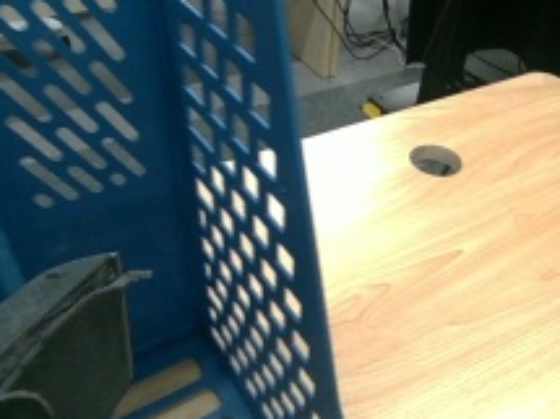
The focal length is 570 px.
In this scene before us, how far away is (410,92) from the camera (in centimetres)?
180.0

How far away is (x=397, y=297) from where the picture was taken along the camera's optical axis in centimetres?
39.3

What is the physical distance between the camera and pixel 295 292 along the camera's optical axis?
20.5cm

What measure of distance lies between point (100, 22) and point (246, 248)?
102mm

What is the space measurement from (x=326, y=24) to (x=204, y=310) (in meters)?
1.598

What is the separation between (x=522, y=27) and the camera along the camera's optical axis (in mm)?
1692

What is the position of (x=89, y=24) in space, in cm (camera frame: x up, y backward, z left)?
(6.8, -22.0, 7.0)

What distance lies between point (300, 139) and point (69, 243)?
150mm

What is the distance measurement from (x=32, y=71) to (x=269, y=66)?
10.5cm

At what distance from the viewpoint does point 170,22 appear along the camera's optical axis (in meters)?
0.222

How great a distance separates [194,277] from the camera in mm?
319

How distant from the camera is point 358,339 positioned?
36.6 cm

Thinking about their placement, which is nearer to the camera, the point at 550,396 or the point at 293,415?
the point at 293,415

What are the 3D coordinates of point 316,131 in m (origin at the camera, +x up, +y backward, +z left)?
(0.225, -1.658, -0.110)

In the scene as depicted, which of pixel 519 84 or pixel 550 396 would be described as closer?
pixel 550 396

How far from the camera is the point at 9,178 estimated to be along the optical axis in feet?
0.780

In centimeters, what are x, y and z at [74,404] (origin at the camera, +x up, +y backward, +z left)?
(-2.7, -7.8, 2.8)

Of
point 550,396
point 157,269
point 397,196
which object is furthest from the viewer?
point 397,196

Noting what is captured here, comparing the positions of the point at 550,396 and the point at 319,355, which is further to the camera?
the point at 550,396

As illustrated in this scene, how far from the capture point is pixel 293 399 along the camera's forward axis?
0.250 metres

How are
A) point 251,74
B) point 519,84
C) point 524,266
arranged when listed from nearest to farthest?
point 251,74 → point 524,266 → point 519,84

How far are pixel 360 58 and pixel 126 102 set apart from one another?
1845 millimetres

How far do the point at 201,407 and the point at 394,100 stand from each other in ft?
5.124
